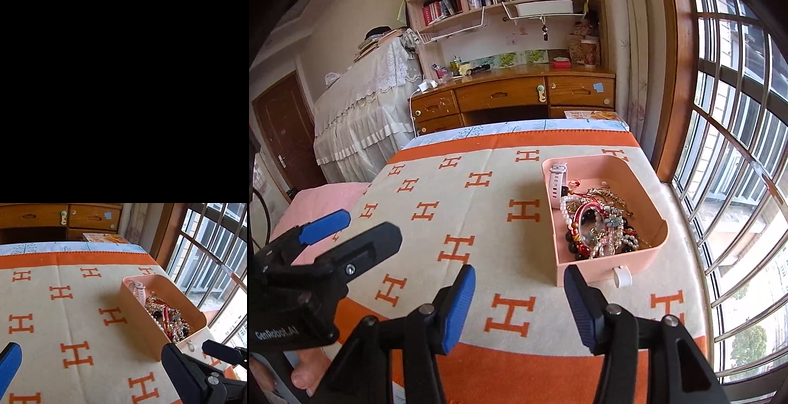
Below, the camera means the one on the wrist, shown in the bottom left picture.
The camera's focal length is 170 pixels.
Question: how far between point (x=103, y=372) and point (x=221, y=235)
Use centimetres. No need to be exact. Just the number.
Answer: 75

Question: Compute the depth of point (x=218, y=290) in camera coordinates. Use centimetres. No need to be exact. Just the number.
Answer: 166

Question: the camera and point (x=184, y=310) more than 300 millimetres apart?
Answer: yes

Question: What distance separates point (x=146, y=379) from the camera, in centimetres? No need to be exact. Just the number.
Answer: 24

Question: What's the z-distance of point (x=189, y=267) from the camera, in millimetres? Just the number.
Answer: 1288

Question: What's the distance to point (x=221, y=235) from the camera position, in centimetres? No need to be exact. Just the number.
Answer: 63

